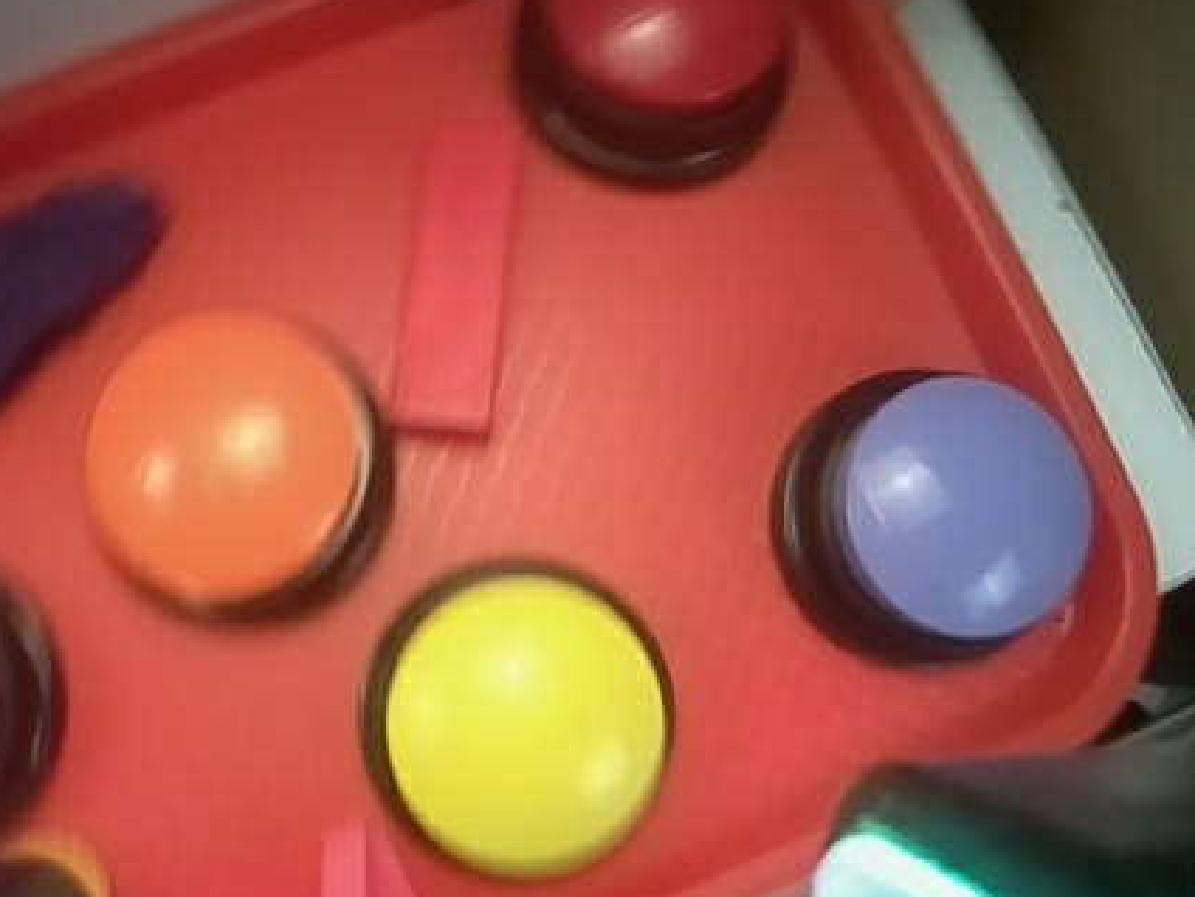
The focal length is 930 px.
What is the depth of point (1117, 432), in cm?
28.8
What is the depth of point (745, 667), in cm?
27.2
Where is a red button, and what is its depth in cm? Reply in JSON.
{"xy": [658, 21], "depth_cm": 25.4}
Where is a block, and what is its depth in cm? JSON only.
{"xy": [457, 272], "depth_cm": 27.3}
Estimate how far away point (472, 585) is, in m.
0.257
